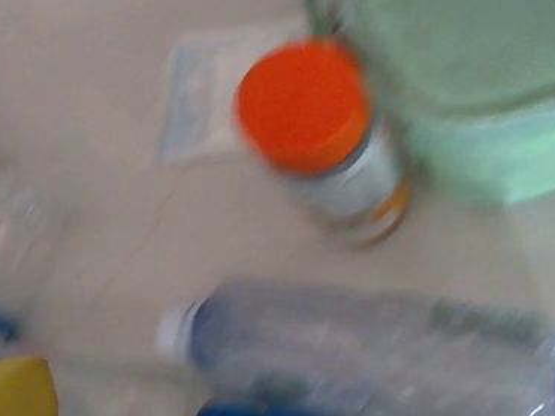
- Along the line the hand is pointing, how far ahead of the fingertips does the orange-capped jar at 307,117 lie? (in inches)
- ~5.3 inches
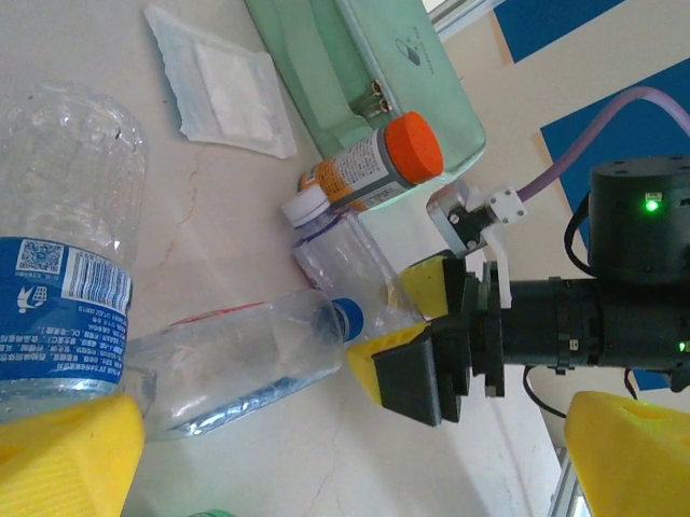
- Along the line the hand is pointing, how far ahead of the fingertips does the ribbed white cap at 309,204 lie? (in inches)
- ~8.9 inches
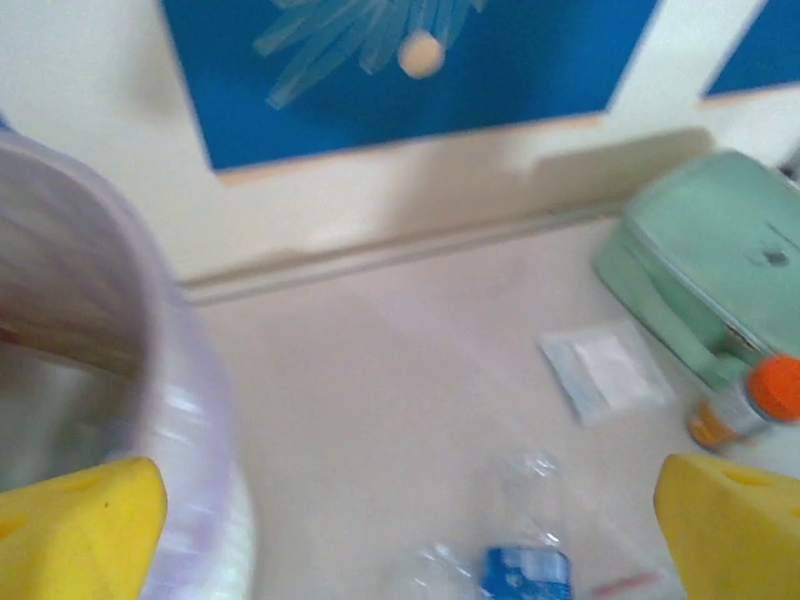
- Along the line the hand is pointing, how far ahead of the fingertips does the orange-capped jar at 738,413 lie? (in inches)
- ~10.3 inches
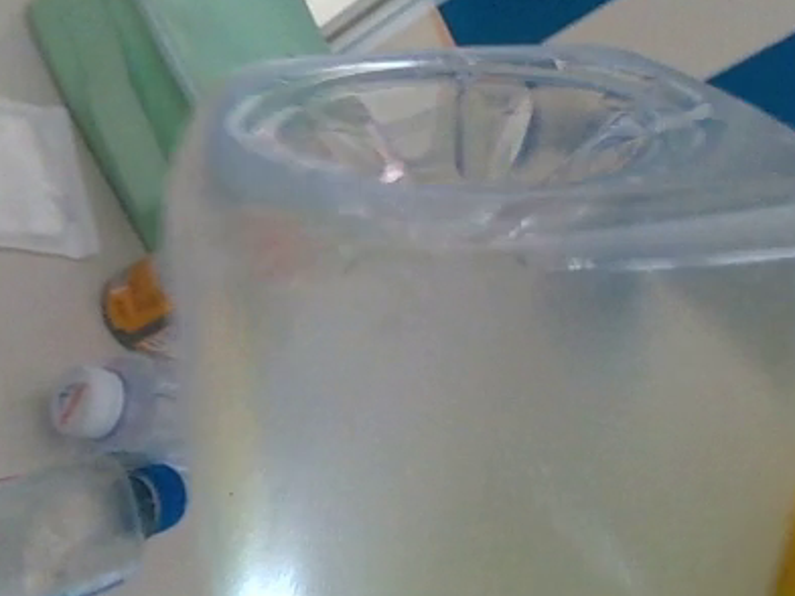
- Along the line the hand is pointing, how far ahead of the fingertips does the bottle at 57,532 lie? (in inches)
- ~5.8 inches
